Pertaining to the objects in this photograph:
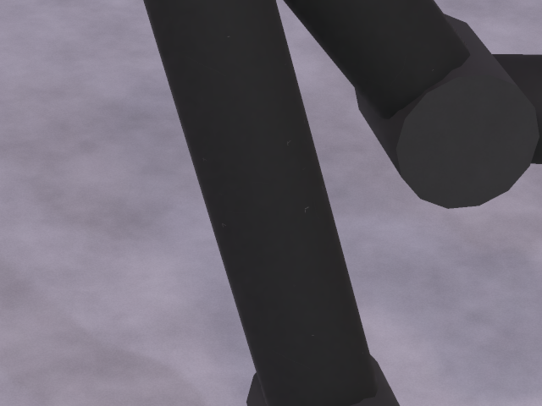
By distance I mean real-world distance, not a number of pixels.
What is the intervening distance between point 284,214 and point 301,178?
1.3 centimetres

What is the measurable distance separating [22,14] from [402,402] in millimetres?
506

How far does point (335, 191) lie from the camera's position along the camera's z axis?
1133 millimetres

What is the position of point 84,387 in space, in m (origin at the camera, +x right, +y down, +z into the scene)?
(-0.087, 0.087, 0.949)

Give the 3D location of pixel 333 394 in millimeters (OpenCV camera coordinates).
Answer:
(21, 66, 701)

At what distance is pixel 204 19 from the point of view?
624 millimetres

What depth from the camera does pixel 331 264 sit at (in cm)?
68.3

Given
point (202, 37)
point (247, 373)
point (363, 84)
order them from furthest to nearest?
point (247, 373), point (363, 84), point (202, 37)

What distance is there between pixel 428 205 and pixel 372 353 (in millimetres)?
160

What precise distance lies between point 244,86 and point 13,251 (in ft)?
1.467

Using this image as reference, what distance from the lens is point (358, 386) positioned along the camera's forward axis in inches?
27.81

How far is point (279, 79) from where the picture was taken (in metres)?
0.645

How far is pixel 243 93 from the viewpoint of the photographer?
0.639m

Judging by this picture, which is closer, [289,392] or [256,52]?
[256,52]

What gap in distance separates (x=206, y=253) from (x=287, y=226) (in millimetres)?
404

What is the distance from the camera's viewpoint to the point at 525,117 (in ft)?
2.330

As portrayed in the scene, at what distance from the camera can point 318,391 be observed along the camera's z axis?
0.699 meters

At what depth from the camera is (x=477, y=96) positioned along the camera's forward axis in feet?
2.303

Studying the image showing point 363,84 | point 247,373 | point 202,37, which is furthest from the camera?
point 247,373

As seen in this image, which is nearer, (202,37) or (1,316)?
(202,37)

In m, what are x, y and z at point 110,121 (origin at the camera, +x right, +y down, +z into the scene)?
(-0.095, -0.049, 1.204)

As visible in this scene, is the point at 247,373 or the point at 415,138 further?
the point at 247,373

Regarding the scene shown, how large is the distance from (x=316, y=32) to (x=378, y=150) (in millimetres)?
501
